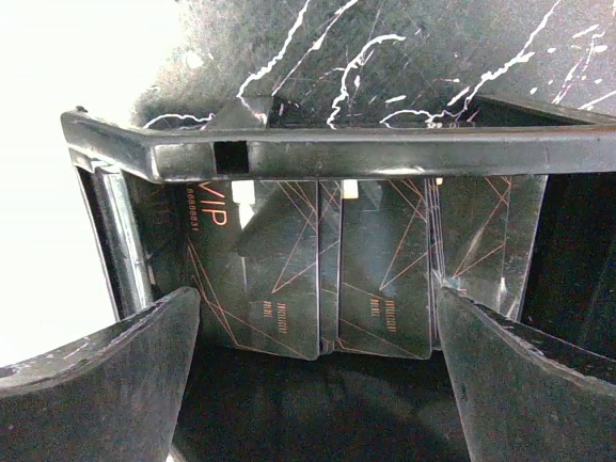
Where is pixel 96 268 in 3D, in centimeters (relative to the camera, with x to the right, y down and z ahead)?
(-9.1, 1.6, 18.1)

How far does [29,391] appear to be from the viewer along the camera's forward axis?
0.210 feet

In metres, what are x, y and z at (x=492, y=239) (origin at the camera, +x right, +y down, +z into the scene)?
(0.068, 0.003, 0.150)

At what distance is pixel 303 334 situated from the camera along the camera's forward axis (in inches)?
6.84

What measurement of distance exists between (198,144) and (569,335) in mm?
149

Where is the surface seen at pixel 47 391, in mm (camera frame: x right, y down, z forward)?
(-42, 26, 67)

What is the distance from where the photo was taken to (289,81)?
155mm

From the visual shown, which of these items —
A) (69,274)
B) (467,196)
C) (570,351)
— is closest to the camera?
(570,351)

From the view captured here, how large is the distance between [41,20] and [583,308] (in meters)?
0.211

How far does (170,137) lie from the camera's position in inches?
3.36

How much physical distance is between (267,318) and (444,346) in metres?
0.074

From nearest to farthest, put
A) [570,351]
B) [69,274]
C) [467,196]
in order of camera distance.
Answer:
[570,351], [467,196], [69,274]

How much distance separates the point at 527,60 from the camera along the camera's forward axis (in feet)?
0.511

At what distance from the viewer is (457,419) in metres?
0.149

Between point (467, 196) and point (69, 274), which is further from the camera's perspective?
point (69, 274)

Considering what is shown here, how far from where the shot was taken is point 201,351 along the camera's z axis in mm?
189

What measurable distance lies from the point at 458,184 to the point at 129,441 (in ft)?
0.409

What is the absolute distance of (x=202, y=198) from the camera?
0.528ft

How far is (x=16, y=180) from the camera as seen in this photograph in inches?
6.49

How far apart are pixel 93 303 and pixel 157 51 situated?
111 mm

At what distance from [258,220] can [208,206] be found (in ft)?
0.067

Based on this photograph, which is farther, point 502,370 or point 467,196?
point 467,196

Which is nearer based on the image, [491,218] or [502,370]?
[502,370]
